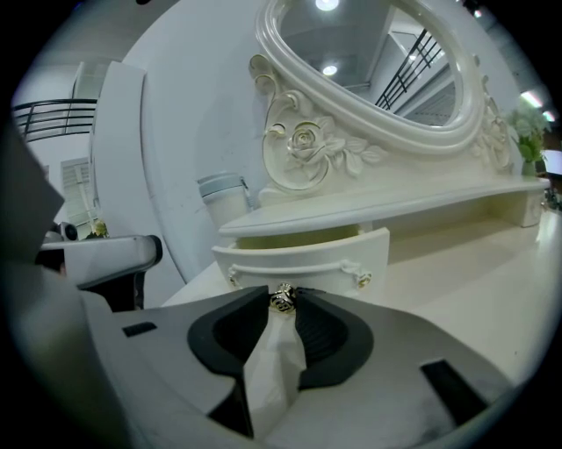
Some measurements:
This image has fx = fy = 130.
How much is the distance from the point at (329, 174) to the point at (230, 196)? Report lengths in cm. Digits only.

18.5

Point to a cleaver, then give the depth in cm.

cleaver not found

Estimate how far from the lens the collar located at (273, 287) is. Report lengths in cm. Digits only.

not in view

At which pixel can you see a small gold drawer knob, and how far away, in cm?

(284, 298), 9.9 cm

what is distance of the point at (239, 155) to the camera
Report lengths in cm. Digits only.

31.1

